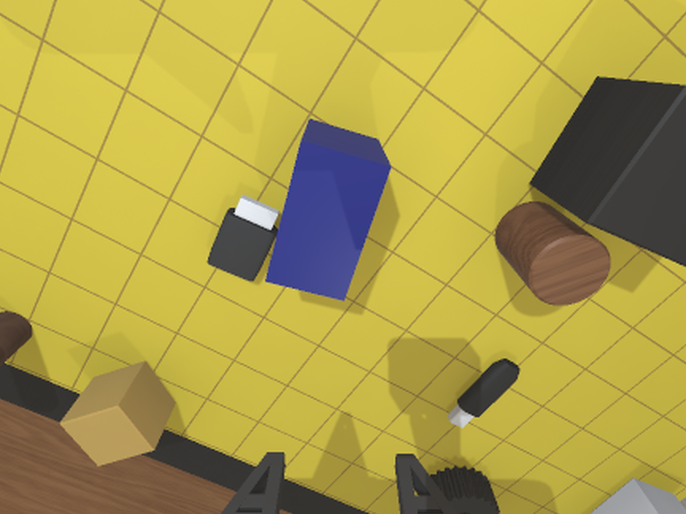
1. Work out how far point [578, 351] is from the camera's viewpoint.
Somewhere near 9.1 inches.
2. How far back is the gear seen at [470, 497] relative to the plug seen at [245, 238], as seen by the camera?
The gear seen at [470, 497] is 2.7 inches farther back.
3. For the log: distance between the cylinder seen at [551, 253] and the cube seen at [119, 414]?
The distance is about 8.2 inches.
4. Depth estimate for the cube seen at [119, 414], please.
8.0 inches, roughly.
5. Which is nearer to the camera, would you say: point [474, 232] or the cylinder seen at [551, 253]?
The cylinder seen at [551, 253], by the look of it.
6. what is distance of the block seen at [327, 210] to the camera
Around 5.6 inches.
